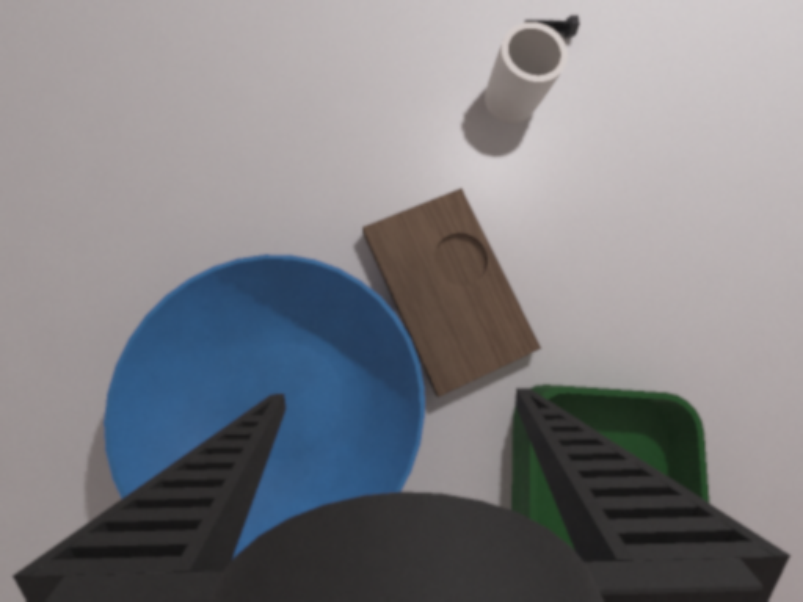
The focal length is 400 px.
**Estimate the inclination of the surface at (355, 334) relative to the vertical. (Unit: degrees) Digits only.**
51

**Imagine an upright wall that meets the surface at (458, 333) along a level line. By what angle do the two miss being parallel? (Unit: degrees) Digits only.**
90

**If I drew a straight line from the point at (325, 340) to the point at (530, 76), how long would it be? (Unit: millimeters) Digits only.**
243

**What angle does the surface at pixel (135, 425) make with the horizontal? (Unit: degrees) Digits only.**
56

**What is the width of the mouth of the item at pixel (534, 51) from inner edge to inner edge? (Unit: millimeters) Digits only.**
40

